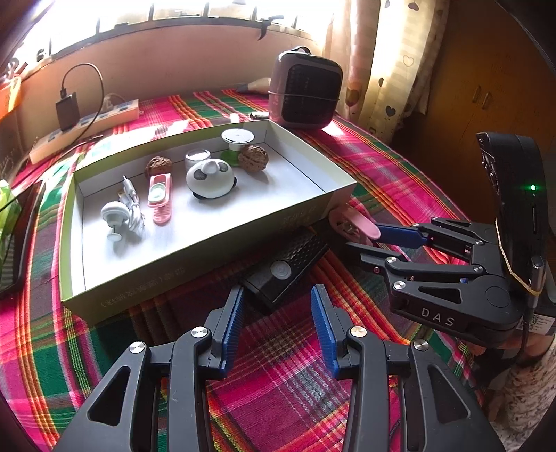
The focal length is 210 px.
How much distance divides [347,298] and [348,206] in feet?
0.290

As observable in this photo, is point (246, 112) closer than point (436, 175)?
Yes

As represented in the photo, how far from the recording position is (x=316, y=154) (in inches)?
8.15

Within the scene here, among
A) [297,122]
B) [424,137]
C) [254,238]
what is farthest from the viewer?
[424,137]

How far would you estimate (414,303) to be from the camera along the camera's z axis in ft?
0.296

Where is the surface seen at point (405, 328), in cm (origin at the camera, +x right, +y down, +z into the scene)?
(10.1, 7.3, 13.7)

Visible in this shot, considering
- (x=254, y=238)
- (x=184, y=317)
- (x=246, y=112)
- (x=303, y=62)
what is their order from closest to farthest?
(x=184, y=317)
(x=254, y=238)
(x=303, y=62)
(x=246, y=112)

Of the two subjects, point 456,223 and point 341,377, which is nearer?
point 341,377

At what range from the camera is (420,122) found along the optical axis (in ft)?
2.403

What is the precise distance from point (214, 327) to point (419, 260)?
20.4cm

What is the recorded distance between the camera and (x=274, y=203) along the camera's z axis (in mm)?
194

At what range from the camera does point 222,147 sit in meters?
0.232

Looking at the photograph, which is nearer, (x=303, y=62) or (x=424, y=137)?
(x=303, y=62)

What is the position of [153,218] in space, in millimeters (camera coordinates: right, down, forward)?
(-101, -14, 153)

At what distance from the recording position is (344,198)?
18.8cm

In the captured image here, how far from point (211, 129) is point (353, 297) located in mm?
216

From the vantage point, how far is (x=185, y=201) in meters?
0.174

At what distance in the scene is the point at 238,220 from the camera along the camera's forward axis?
17.3cm

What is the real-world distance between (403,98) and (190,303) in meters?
1.000

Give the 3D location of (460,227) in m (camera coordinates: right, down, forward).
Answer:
(0.158, -0.008, 0.135)

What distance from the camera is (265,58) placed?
0.460m

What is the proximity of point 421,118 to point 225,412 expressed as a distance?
114.3 cm

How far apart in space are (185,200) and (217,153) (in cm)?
8.5
